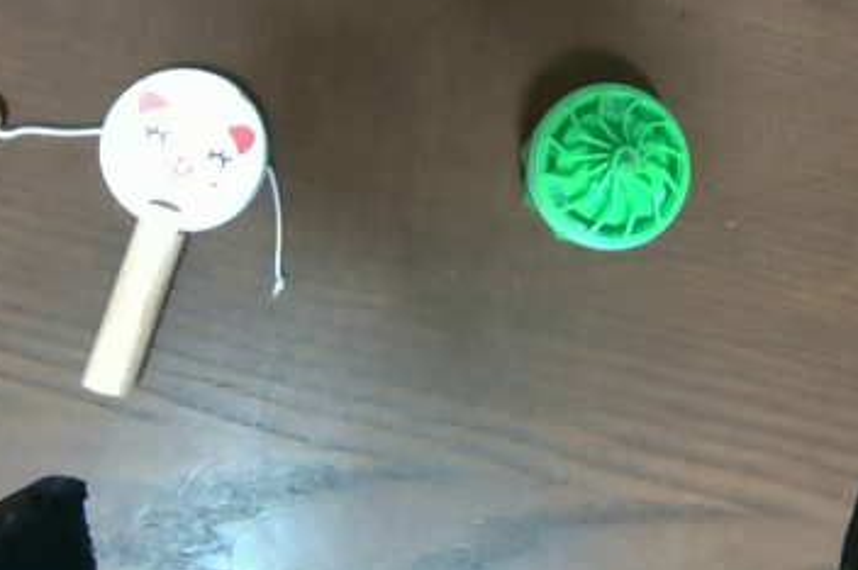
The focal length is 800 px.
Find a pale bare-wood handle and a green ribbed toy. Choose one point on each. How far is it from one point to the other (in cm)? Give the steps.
Pale bare-wood handle: at (149, 261), depth ≈ 24.1 cm
Green ribbed toy: at (605, 154), depth ≈ 24.3 cm
Offset across the image ≈ 14.3 cm
Depth offset = 24.3 − 24.1 = 0.2 cm
Straight-line distance = √(offset across the image² + depth offset²) = √(14.3² + 0.2²) = 14.3 cm
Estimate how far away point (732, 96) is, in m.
0.277
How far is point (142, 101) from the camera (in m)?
0.242
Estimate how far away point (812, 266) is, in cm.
28.1
